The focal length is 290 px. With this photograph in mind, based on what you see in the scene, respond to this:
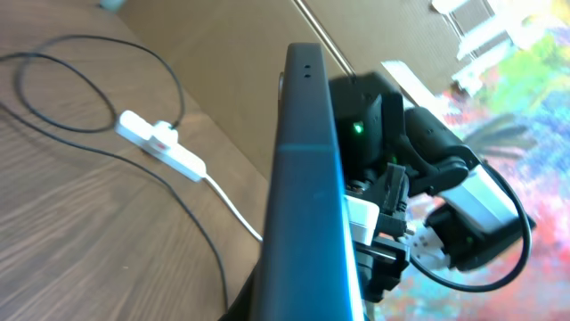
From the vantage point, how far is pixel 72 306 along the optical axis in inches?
12.63

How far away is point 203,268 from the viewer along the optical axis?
1.689 ft

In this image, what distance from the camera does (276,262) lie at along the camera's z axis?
0.05 metres

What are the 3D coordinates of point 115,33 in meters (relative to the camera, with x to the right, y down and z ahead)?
(-0.463, -0.346, 0.778)

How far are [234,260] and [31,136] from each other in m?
0.40

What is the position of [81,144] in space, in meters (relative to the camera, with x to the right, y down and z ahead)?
(-0.333, -0.028, 0.467)

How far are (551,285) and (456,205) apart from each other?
4.031ft

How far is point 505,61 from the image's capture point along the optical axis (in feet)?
2.77

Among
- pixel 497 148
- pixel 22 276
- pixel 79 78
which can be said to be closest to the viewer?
pixel 22 276

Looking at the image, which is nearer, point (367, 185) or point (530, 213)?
point (367, 185)

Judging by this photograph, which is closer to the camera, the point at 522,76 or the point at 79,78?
the point at 79,78

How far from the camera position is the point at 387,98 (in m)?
0.22

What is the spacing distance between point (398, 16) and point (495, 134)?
0.49m

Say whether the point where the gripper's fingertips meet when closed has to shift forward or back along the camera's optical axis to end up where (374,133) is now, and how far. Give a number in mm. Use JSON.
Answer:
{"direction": "forward", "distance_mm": 134}

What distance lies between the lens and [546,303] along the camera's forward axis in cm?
116.6

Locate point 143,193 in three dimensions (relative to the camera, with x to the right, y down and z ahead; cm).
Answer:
(-25.1, 5.8, 51.0)

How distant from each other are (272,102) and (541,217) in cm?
104.0

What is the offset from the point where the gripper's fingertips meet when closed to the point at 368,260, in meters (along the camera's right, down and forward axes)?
(0.061, 0.039, 0.116)

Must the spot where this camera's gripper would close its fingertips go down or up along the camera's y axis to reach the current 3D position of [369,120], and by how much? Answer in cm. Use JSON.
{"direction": "up", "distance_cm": 6.4}

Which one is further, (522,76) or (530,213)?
(530,213)

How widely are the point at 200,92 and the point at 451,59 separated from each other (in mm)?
768

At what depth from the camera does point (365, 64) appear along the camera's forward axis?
2.837 ft

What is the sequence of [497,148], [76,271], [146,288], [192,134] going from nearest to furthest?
[76,271], [146,288], [192,134], [497,148]

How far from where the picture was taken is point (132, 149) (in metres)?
0.56

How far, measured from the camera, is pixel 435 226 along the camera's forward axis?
0.45 m

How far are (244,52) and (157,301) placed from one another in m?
0.70

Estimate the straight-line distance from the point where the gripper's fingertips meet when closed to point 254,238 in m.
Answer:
0.64
